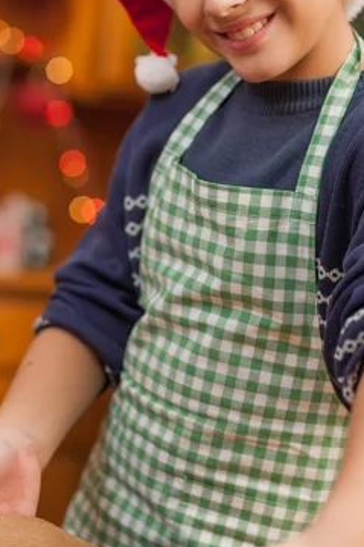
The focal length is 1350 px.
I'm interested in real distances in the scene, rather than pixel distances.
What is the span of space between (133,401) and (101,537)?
0.43 ft

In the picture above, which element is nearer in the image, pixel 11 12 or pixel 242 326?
pixel 242 326

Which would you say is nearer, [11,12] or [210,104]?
[210,104]

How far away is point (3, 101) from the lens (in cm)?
310

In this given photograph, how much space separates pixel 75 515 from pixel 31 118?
6.07ft

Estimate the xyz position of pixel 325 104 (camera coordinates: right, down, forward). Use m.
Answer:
(0.12, -0.14, 1.08)

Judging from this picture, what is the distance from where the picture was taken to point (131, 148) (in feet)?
4.31

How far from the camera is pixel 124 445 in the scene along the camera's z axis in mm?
1214

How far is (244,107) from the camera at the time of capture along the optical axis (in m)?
1.19

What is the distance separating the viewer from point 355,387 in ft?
2.88

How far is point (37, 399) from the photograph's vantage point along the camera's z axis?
117cm

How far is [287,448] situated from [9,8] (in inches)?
85.1

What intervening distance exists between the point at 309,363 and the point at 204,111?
285mm

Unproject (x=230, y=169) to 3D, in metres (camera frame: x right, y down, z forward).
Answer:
(0.04, -0.09, 1.16)

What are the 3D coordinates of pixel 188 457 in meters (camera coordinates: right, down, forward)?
(0.01, 0.15, 1.14)

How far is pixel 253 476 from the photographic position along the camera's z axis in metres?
1.12

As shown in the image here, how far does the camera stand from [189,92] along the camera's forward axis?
51.0 inches

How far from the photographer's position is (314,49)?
112 centimetres

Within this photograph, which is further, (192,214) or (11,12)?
(11,12)

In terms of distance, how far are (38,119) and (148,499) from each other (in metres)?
1.98

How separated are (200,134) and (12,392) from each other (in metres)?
0.29
